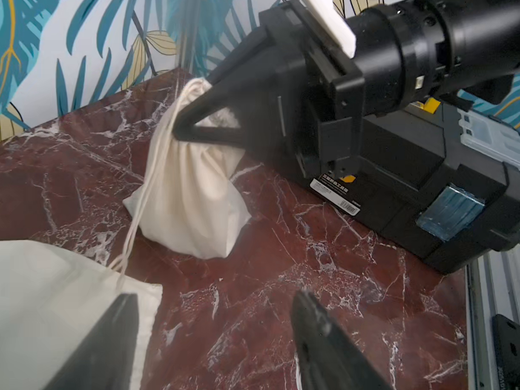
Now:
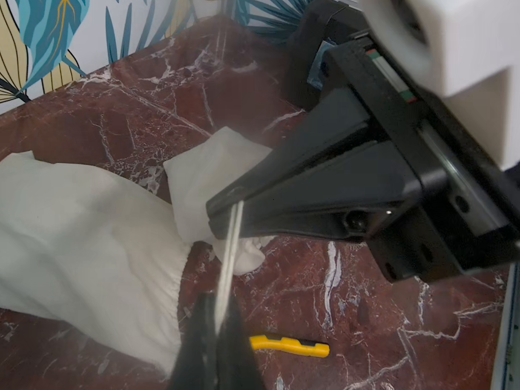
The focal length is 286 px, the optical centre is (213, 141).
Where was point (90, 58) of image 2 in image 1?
[37, 110]
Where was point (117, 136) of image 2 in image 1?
[62, 198]
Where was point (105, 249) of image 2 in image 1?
[35, 352]
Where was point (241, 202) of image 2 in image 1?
moved
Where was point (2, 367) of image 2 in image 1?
out of view
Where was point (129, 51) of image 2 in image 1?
[81, 103]
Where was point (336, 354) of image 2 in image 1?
out of view
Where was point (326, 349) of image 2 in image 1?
out of view
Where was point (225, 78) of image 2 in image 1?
hidden
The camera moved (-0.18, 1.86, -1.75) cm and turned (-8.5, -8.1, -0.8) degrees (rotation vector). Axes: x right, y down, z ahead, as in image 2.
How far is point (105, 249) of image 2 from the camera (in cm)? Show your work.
Match in image 1: (35, 352)
Lens distortion: small, but non-square pixels can throw off triangulation
Depth by eye: about 27.7 cm
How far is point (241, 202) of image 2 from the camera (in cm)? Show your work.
Match in image 1: it moved, so can't triangulate
Depth by eye: about 12.6 cm
